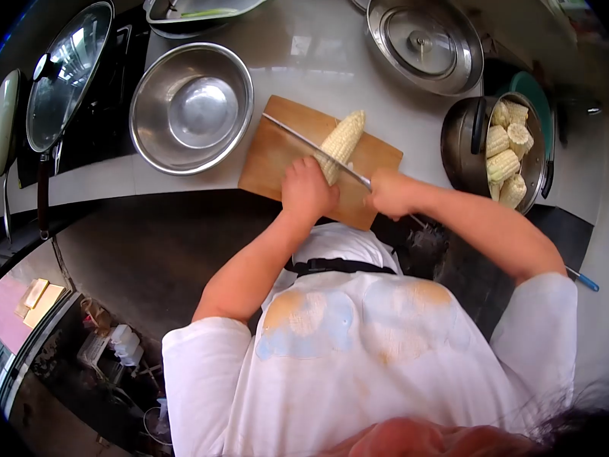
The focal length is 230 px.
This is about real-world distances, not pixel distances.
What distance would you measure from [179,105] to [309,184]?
334mm

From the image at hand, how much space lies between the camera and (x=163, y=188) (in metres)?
0.454

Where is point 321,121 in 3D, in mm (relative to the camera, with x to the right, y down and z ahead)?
(34, -210, 426)

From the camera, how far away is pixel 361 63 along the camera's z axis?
405 mm

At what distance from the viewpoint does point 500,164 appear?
335 mm

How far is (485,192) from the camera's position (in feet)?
1.222

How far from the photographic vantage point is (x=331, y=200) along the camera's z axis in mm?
398

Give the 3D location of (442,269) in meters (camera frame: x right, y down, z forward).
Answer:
(1.079, 0.323, 1.583)

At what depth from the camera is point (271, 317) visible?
0.228 meters

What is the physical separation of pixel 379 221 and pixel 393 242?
194 millimetres

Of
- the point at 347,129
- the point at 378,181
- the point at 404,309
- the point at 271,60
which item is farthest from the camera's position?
the point at 271,60

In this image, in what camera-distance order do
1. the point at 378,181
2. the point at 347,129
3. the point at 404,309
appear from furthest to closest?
the point at 347,129, the point at 378,181, the point at 404,309

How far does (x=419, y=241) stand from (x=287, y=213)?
1327 mm

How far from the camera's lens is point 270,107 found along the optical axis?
0.401m

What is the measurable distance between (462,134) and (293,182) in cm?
37.8

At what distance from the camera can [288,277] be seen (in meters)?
0.428

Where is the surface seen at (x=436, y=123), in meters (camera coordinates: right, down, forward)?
(0.317, -0.255, 0.455)

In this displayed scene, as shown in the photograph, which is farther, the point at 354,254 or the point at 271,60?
the point at 271,60

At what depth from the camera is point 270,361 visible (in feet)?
0.607

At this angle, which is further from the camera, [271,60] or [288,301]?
[271,60]

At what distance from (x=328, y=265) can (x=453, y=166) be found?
1.252 feet

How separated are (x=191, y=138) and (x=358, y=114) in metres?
0.333

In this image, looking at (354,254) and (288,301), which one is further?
(354,254)
